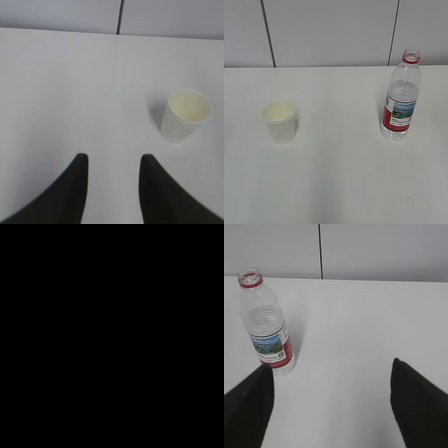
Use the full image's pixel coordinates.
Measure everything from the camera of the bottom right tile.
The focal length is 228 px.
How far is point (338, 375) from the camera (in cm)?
44.9
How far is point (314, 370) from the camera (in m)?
0.46
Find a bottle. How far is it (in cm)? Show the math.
Location: (266, 324)
Endpoints: (246, 329), (283, 313)
Apparent size = √((283 − 246)² + (329 − 313)²) = 40 px
Physical size ≈ 6.1 cm
Distance = focal length × physical size / apparent size = 228 × 6.1 / 40 = 34.8 cm
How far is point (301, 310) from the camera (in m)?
0.58
